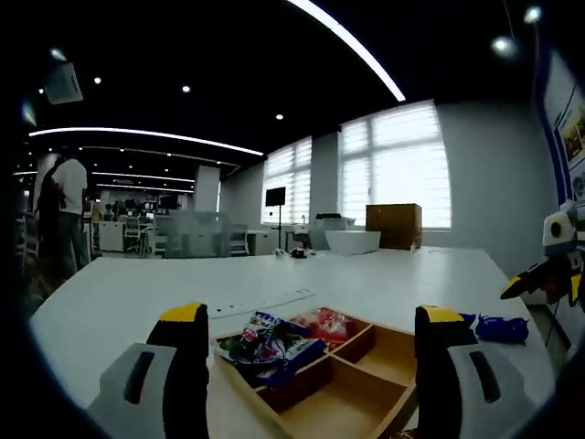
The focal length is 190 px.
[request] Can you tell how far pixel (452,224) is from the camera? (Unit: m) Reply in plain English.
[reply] Estimated at 1.81 m.
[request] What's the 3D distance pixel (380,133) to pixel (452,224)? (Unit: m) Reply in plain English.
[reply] ~1.69 m
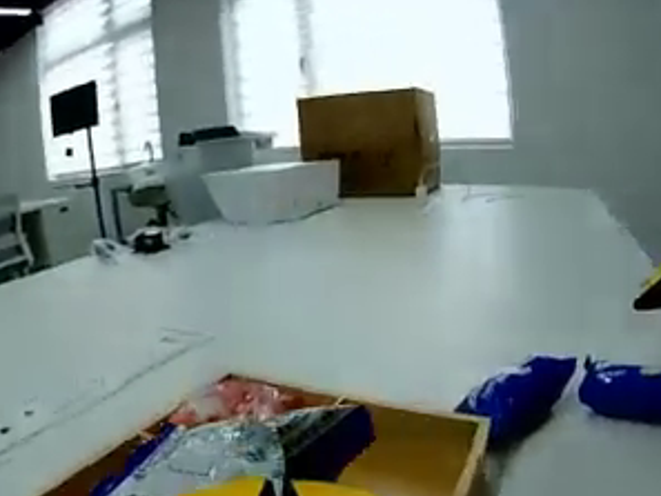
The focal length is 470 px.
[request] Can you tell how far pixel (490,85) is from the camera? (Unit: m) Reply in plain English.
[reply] Estimated at 2.27 m.
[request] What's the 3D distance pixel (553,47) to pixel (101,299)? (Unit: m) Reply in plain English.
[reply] ~2.33 m
